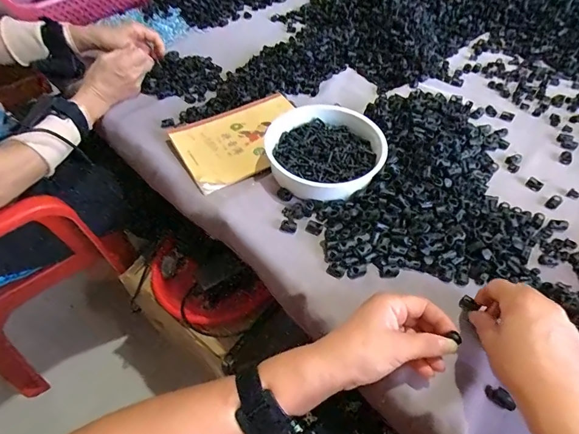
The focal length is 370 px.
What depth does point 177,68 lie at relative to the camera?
68.1cm

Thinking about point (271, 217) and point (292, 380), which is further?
point (271, 217)

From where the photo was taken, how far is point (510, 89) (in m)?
0.653

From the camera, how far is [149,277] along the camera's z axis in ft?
2.286

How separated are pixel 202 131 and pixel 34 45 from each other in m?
0.330

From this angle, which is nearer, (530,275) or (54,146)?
(530,275)

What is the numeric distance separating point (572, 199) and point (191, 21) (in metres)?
0.754

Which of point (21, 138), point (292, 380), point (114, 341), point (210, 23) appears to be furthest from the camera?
point (114, 341)

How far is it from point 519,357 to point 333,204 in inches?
10.07

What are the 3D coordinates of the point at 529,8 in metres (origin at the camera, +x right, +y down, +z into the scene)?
(0.491, -0.428, 0.758)

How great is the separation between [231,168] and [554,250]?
0.433m

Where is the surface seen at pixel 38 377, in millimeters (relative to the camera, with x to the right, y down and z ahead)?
(-589, 376, 866)

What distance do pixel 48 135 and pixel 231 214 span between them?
30.2 cm

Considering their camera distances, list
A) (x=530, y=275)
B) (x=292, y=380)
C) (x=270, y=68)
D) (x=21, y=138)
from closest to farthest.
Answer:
(x=292, y=380), (x=530, y=275), (x=21, y=138), (x=270, y=68)

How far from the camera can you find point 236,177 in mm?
528

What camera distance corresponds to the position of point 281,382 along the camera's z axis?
310 millimetres

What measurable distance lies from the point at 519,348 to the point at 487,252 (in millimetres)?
157

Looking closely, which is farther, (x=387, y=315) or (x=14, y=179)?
(x=14, y=179)

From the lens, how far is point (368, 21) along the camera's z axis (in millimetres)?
747

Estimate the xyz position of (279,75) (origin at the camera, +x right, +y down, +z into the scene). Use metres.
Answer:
(-0.018, -0.253, 0.658)

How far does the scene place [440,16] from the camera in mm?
779

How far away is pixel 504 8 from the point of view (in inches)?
30.40

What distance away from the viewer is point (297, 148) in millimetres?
523
